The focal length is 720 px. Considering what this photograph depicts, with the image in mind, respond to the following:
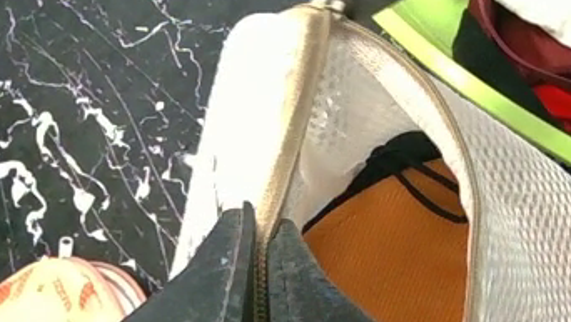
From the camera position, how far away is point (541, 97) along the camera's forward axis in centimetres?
30.5

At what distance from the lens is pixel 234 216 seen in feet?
0.45

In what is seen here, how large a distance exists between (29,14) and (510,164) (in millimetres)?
439

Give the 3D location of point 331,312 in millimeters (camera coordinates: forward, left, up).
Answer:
(92, -6, -19)

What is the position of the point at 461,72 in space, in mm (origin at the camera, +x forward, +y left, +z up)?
(292, -71, 36)

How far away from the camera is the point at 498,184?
22.1 cm

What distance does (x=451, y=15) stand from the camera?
0.38 meters

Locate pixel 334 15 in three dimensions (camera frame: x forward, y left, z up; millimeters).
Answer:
(196, -13, 39)

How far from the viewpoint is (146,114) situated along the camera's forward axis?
0.47 m

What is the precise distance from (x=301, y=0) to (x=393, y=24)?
0.14 m

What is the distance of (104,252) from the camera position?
449mm

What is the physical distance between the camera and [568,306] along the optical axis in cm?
22.6

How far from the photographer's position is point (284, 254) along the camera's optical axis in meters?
0.12

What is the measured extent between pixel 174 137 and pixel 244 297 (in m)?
0.35

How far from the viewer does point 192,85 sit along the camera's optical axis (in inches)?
18.01
